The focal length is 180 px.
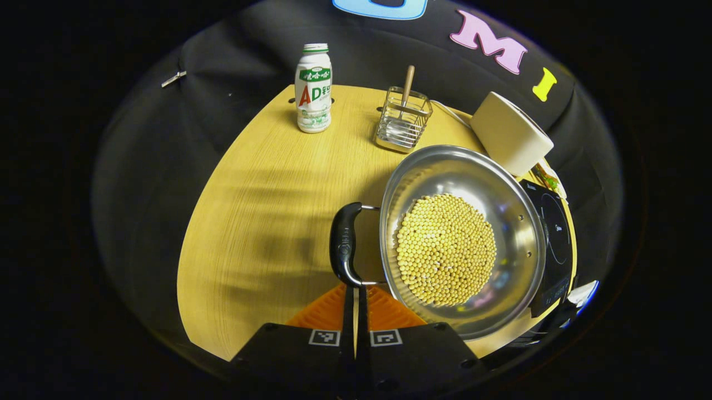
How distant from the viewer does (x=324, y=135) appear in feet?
0.983

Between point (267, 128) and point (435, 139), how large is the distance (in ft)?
1.152

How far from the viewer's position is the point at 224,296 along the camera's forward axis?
0.467 feet

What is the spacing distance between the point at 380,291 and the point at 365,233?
108 millimetres

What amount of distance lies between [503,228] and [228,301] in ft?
1.415

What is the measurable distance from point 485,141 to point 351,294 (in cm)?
48.7

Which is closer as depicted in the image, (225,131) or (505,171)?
(505,171)

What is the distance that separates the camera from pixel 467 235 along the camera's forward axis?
234 mm

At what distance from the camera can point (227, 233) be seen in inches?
7.26

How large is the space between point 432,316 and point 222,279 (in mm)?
258

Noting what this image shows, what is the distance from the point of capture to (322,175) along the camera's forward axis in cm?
25.5

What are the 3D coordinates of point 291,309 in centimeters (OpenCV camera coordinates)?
(-7.7, 13.5, 15.8)

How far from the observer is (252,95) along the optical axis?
43.1 cm

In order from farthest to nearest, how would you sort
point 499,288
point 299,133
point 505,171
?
point 299,133
point 505,171
point 499,288

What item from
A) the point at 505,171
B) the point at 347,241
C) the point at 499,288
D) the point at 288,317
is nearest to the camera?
the point at 347,241

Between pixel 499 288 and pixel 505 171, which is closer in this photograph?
pixel 499 288

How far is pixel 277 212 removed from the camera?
0.215 meters

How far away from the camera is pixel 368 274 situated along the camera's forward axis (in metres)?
0.195

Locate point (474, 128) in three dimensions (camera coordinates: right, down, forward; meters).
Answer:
(0.334, -0.249, 0.399)

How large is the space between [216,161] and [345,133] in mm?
577

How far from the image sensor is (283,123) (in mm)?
302

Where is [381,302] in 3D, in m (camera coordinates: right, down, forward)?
(0.015, 0.075, 0.104)

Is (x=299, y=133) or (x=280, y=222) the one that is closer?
(x=280, y=222)
